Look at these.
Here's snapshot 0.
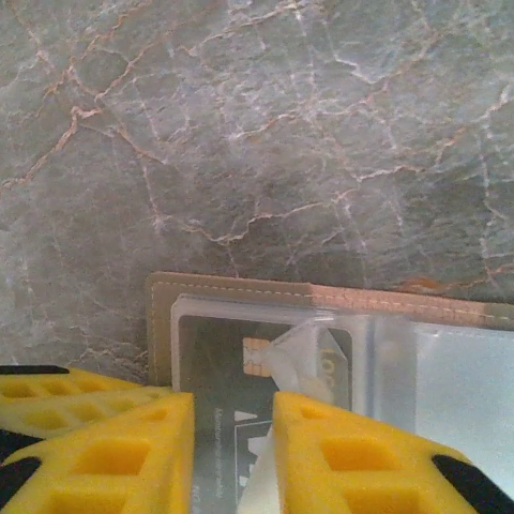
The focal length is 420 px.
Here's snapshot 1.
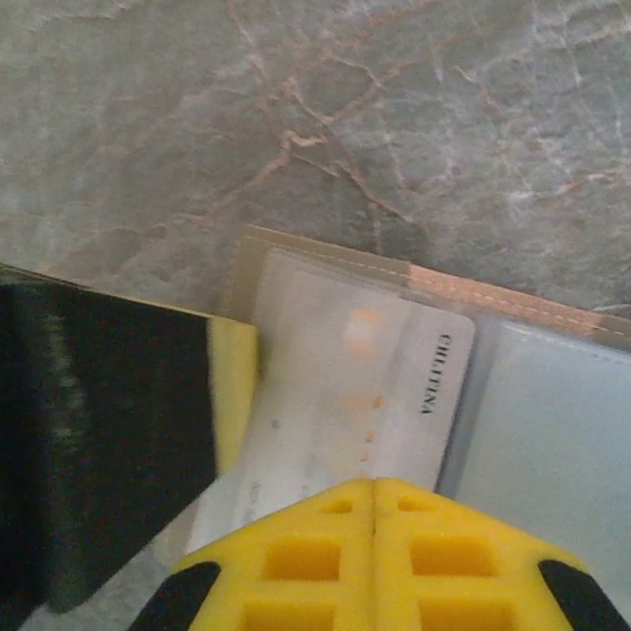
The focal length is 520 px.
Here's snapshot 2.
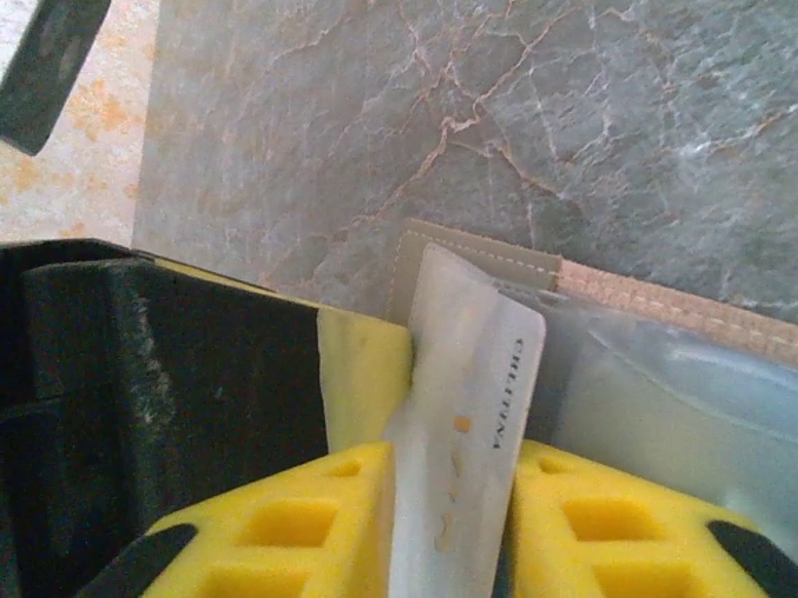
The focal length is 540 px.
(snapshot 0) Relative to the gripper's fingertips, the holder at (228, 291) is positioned 0.1 inches left, 0.1 inches up and 1.8 inches forward.
